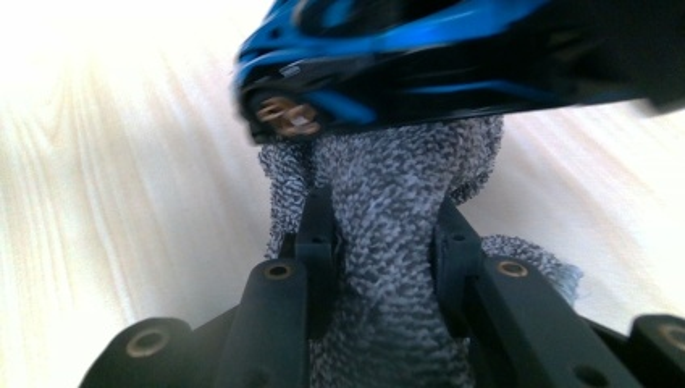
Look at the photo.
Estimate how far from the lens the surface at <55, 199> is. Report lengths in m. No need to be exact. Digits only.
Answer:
0.18
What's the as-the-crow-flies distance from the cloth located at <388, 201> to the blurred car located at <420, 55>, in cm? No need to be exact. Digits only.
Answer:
3
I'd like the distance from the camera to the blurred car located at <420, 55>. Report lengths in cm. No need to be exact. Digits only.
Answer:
8
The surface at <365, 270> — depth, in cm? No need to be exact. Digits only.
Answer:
8
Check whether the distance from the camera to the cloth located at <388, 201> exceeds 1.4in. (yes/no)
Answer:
yes
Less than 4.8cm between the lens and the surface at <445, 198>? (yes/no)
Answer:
no
